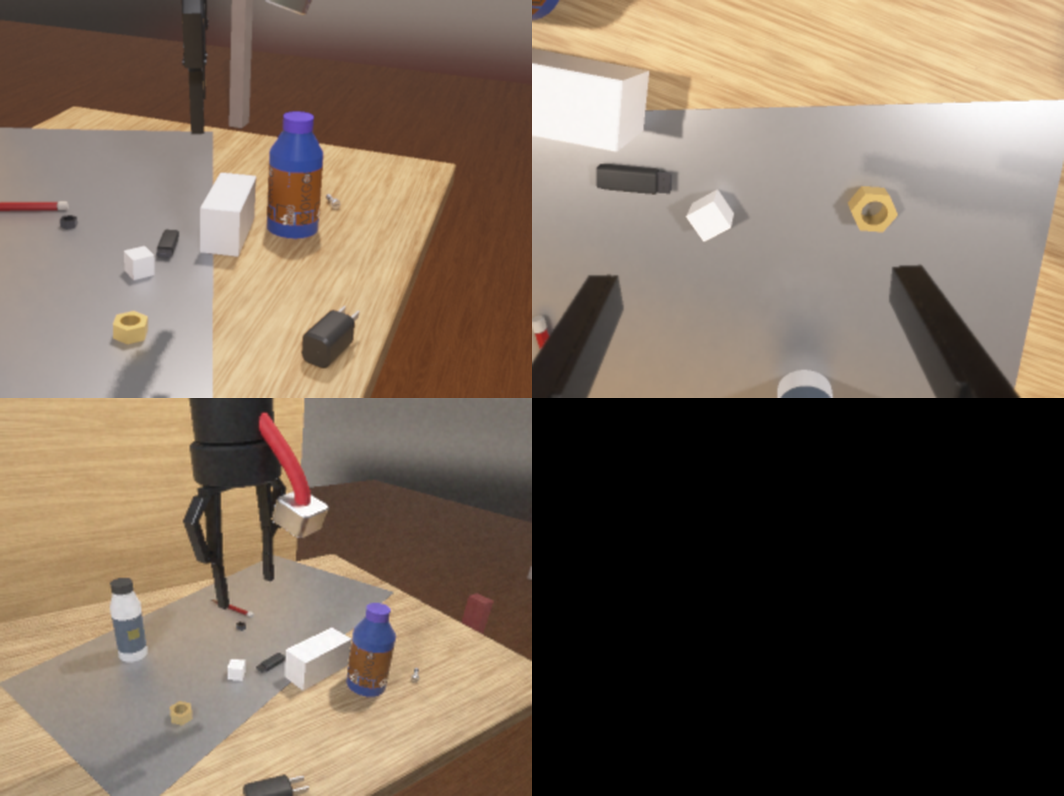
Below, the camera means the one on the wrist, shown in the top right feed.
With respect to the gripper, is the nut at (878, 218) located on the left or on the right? To line up with the nut at (878, 218), the gripper must shift right.
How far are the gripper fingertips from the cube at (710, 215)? Measured from the fingertips, the cube at (710, 215) is 15.9 centimetres away.
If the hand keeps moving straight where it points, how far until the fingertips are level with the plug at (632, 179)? Counting only the direction the gripper points, the plug at (632, 179) is ahead of the jaw tips by 16.1 centimetres.
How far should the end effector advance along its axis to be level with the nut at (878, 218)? To be level with the nut at (878, 218), the gripper must still advance 15.4 centimetres.
